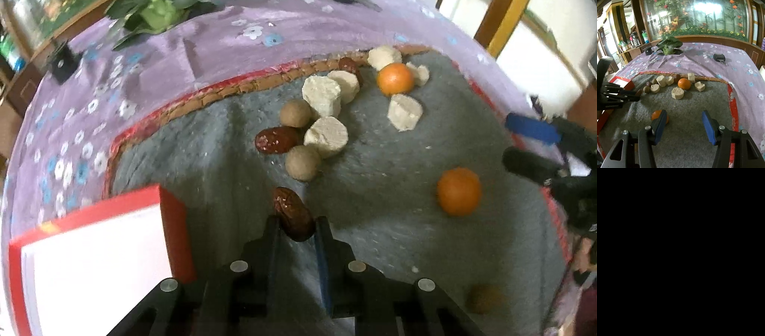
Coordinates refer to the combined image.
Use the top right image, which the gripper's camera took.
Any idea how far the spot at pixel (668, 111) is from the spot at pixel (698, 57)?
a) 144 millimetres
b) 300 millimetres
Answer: b
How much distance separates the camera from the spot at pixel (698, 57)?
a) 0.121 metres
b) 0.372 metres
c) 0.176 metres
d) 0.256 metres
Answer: b
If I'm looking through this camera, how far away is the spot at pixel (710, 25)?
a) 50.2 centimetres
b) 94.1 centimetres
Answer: b
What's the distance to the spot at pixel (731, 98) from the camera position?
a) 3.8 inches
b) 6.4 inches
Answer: b
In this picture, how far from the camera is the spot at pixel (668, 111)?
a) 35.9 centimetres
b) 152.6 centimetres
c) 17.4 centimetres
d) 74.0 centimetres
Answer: c
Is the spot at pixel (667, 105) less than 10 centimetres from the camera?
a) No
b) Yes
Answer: a
